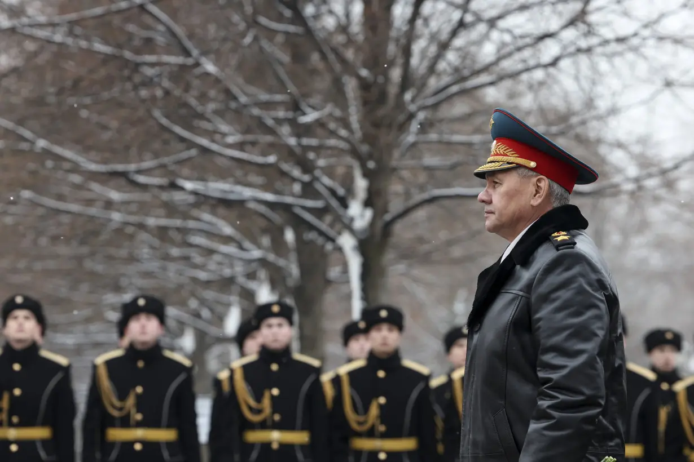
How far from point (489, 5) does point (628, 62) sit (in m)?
1.57

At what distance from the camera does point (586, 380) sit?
19.4 ft

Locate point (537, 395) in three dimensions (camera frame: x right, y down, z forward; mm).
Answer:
(572, 493, 6072)

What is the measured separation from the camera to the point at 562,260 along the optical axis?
6254 mm

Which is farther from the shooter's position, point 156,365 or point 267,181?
point 267,181

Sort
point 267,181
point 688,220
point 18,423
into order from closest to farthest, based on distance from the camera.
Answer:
1. point 18,423
2. point 267,181
3. point 688,220

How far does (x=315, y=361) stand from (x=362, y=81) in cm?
541

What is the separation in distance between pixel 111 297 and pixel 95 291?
76 cm

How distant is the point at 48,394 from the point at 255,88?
10.6m

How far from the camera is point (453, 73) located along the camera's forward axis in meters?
21.7

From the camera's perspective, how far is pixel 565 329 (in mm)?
6010

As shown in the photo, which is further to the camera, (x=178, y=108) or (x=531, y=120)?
(x=531, y=120)

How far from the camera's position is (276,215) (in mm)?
28546

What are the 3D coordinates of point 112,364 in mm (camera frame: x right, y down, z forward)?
(-1867, 1067, 16142)

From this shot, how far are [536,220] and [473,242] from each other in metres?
38.1

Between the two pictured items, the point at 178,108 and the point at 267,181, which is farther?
the point at 267,181

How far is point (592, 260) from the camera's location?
6299mm

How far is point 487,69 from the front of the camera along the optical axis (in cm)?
2103

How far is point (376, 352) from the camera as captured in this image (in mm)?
16705

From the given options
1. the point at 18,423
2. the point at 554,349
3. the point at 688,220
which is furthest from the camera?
the point at 688,220

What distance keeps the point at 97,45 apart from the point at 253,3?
1715 millimetres

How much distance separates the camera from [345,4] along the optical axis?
22529 mm

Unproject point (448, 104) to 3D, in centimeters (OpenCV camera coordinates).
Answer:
(149, -185, 2956)
